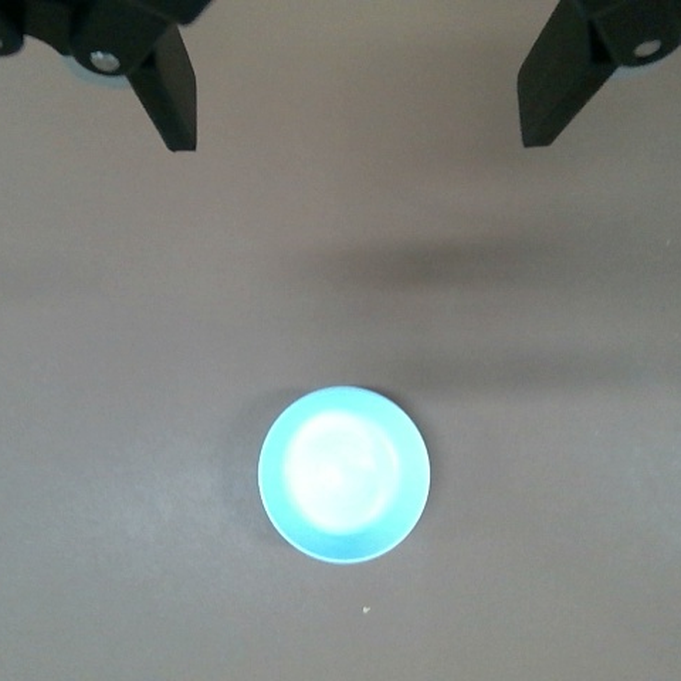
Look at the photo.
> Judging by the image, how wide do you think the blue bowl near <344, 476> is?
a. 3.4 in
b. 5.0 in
b
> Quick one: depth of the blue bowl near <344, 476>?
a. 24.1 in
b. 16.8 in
b
